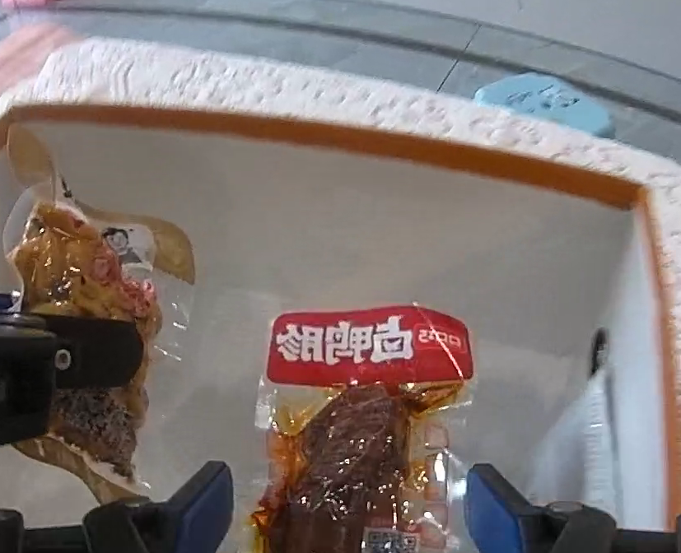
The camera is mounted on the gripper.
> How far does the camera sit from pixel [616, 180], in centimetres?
Approximately 21.8 centimetres.
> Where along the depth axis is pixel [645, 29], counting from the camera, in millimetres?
It's 1337 millimetres away.
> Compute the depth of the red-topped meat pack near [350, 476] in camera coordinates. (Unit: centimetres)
Looks like 14.4 centimetres.
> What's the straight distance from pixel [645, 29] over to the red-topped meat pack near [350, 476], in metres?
~1.571 metres
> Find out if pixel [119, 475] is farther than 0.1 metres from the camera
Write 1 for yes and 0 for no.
1
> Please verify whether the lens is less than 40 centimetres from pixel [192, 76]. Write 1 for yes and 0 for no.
0
